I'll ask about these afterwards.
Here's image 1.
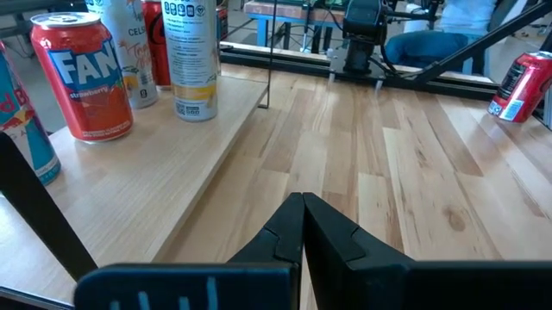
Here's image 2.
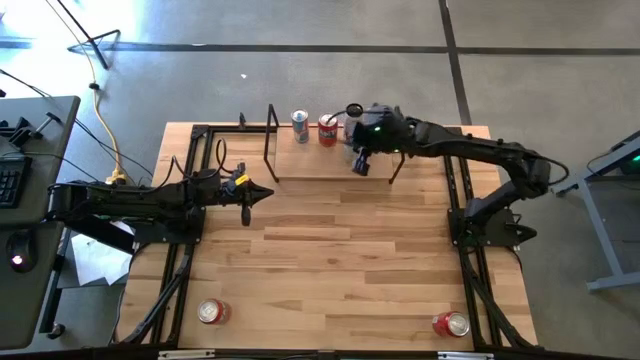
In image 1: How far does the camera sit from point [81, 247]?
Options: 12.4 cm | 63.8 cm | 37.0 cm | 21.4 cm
12.4 cm
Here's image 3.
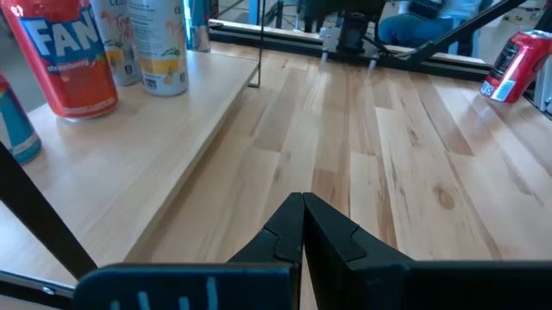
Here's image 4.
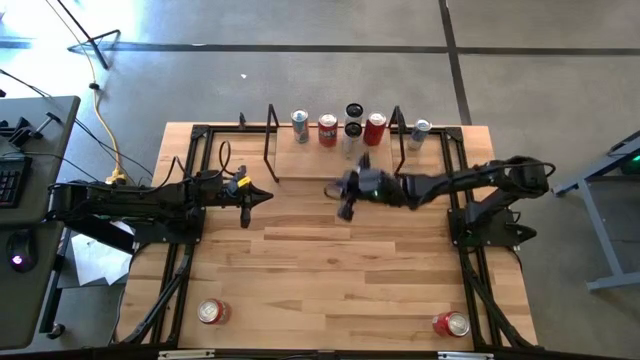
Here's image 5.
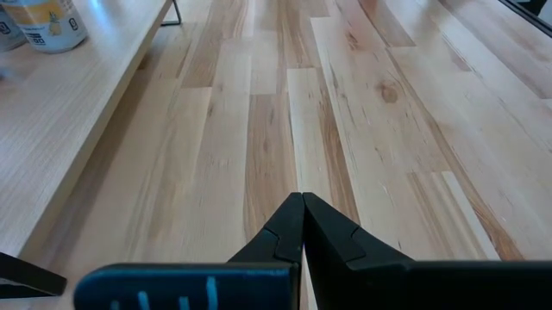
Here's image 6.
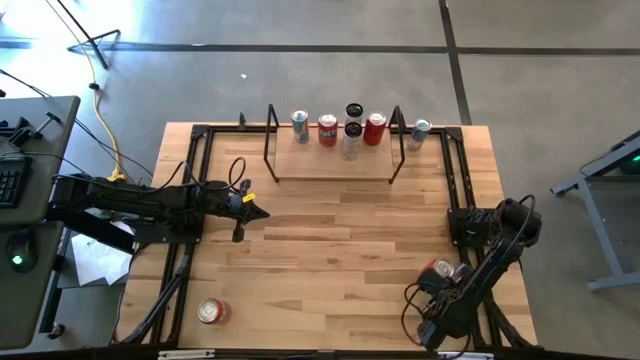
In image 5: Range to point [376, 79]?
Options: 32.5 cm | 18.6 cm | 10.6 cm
32.5 cm
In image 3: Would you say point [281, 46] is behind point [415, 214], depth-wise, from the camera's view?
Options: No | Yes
Yes
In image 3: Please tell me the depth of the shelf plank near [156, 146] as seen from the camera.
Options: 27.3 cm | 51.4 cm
27.3 cm
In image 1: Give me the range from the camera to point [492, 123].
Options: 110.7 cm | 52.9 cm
52.9 cm
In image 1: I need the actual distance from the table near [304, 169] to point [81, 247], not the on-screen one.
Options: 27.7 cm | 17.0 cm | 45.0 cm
27.7 cm
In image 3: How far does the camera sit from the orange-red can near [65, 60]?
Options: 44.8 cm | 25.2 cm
25.2 cm
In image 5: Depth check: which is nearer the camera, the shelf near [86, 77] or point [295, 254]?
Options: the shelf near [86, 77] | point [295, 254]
point [295, 254]
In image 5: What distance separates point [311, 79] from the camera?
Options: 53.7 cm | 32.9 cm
32.9 cm
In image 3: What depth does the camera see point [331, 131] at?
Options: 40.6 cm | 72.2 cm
40.6 cm
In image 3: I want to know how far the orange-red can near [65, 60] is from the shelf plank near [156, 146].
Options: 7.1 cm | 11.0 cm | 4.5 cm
11.0 cm
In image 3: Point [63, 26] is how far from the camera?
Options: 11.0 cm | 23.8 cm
23.8 cm
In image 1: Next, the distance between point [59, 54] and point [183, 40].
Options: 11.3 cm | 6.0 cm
11.3 cm
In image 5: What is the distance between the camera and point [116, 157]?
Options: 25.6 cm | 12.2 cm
25.6 cm
